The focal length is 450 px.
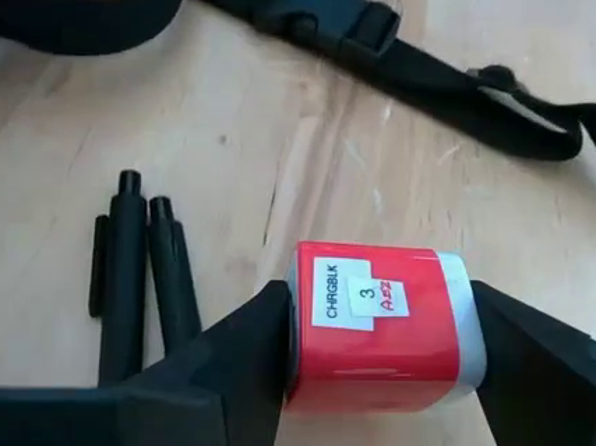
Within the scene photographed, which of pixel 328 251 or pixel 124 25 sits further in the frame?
pixel 124 25

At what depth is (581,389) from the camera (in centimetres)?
5.8

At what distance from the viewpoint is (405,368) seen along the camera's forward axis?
80 millimetres

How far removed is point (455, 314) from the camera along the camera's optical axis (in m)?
0.088

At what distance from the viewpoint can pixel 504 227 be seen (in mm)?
157

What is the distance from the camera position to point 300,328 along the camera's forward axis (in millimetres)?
82

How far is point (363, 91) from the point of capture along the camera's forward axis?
0.586ft

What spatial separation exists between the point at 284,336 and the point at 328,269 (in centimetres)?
1.6

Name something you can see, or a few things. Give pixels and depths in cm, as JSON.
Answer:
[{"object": "red block", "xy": [380, 337], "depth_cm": 8.1}]

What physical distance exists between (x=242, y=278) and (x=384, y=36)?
0.112m

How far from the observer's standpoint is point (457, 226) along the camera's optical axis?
0.154 meters

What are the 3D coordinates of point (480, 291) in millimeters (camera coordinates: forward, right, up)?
(90, 38, -14)

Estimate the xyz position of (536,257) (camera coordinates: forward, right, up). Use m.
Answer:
(0.153, 0.084, -0.012)

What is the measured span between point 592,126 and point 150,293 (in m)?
0.173

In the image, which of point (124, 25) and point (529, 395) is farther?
point (124, 25)

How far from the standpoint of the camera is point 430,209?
6.13 inches

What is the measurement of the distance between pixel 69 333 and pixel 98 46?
0.333 feet

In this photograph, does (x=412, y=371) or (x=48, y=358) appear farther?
(x=48, y=358)
